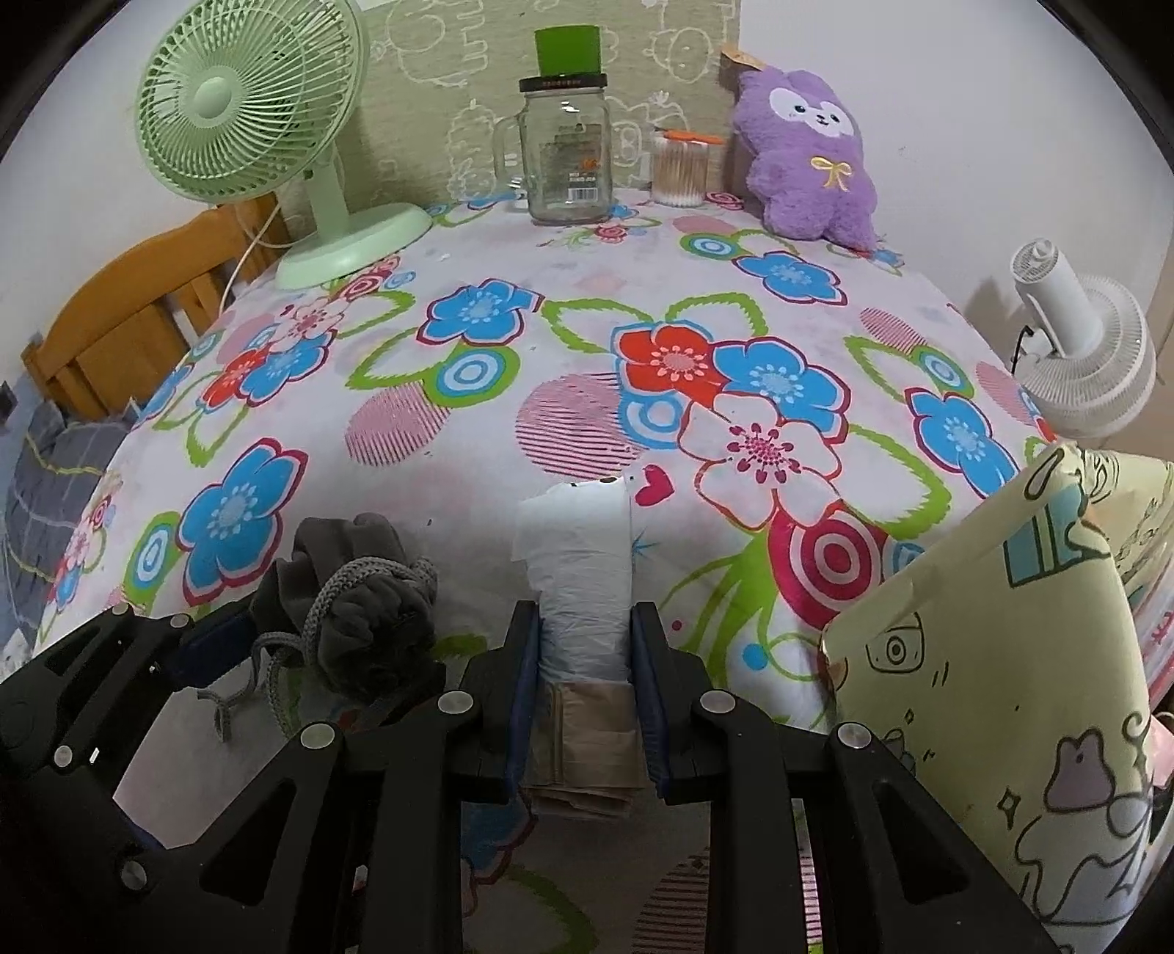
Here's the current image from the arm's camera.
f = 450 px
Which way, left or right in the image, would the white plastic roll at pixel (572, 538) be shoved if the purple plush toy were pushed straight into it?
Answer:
Left.
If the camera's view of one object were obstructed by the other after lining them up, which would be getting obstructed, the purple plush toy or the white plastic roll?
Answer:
The purple plush toy.
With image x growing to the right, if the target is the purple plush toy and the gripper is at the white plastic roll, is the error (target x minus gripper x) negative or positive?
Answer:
Positive.
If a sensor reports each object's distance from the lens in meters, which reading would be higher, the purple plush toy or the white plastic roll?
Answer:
The purple plush toy.
